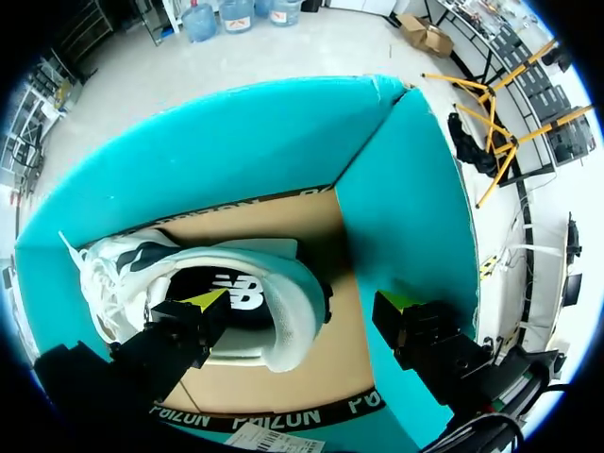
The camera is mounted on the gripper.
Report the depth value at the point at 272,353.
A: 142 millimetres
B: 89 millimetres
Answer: B
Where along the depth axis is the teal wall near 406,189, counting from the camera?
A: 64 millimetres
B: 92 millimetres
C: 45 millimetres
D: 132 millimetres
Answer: B
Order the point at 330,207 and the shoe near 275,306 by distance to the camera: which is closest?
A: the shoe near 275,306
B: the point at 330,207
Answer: A
